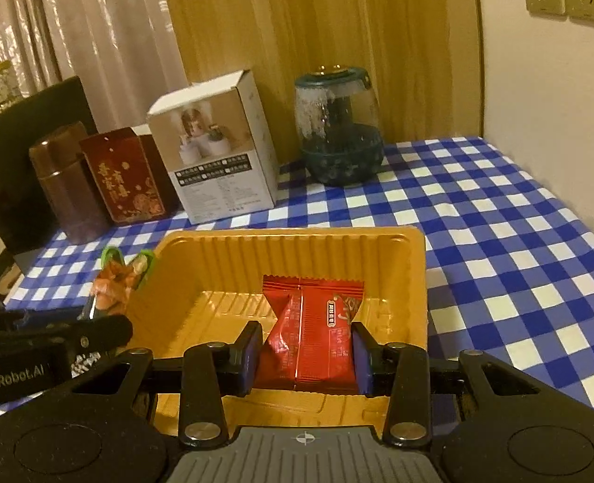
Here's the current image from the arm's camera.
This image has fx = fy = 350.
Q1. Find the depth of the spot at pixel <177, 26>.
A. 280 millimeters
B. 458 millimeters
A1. B.

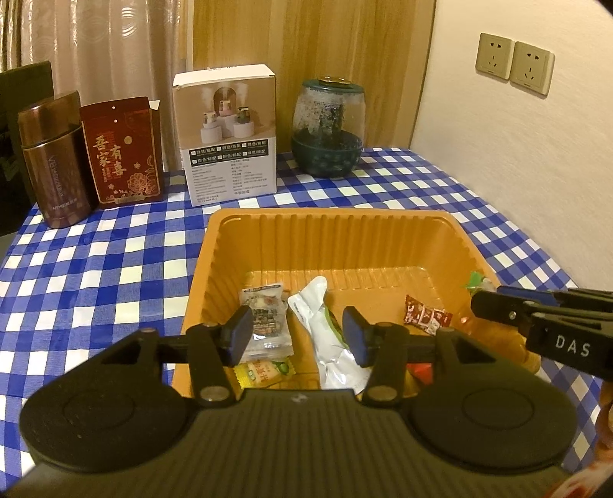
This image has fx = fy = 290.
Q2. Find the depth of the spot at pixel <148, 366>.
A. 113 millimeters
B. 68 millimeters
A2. B.

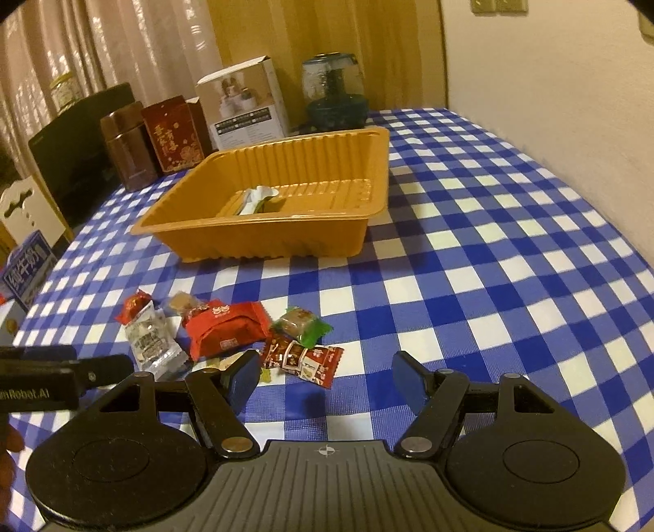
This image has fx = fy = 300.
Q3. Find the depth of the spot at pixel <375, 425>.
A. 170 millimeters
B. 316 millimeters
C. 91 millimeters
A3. A.

